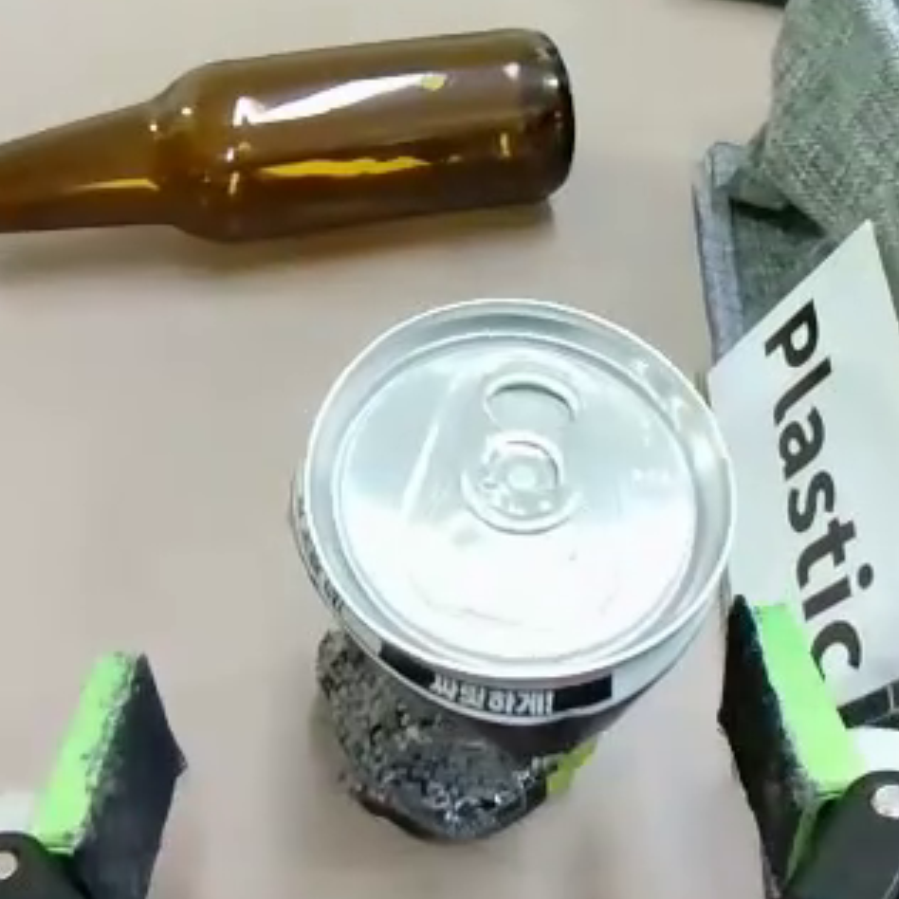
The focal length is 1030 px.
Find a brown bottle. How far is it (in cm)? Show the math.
Position in the image: (305, 140)
Edge pixels: (235, 60), (259, 238)
Apparent size = √((259 - 235)² + (238 - 60)²) = 180 px
Physical size ≈ 5.3 cm
Depth = focal length × physical size / apparent size = 1030 × 5.3 / 180 = 30.3 cm
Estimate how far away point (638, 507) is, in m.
0.124
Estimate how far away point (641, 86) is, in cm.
36.4
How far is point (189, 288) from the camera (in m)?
0.302
